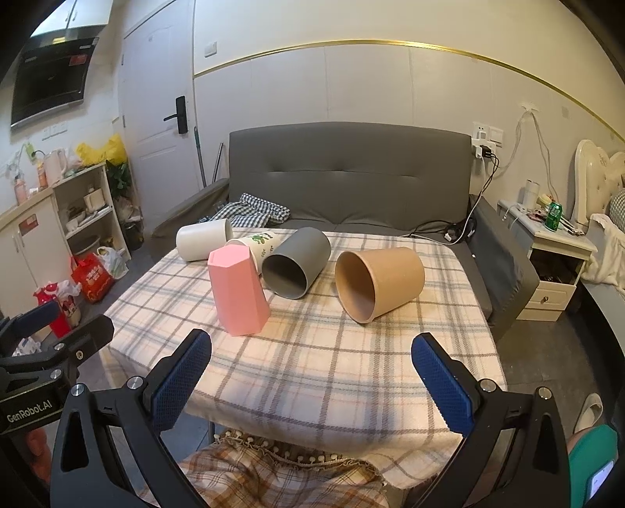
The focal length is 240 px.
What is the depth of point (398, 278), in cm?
26.0
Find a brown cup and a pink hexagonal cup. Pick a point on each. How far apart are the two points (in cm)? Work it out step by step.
Brown cup: pixel (377, 283), depth ~ 24.4 cm
Pink hexagonal cup: pixel (238, 291), depth ~ 25.0 cm
Gap across the image ~ 14.7 cm
Depth gap = 25.0 - 24.4 = 0.6 cm
Distance = sqrt(gap across the image**2 + depth gap**2) = sqrt(14.7**2 + 0.6**2) = 14.7 cm
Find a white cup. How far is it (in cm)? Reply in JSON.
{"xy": [201, 238], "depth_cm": 40.2}
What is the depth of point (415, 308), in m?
0.30
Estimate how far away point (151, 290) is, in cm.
35.3
